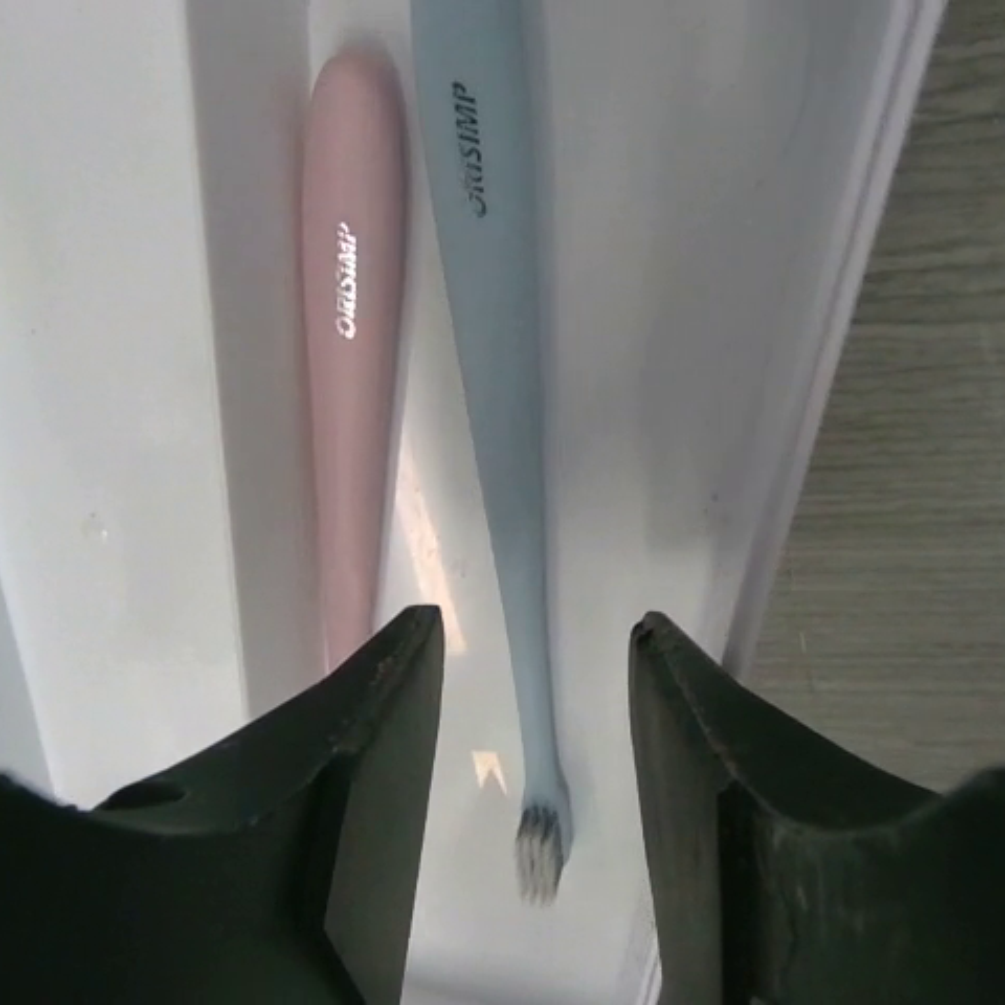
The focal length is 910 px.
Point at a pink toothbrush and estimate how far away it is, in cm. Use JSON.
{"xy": [352, 172], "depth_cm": 13.9}
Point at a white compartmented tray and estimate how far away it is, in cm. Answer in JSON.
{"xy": [1, 168], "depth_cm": 15.5}
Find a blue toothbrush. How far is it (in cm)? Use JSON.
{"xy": [476, 105], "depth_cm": 12.8}
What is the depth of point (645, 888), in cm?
21.0
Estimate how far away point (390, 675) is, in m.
0.108
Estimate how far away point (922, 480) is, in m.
0.149
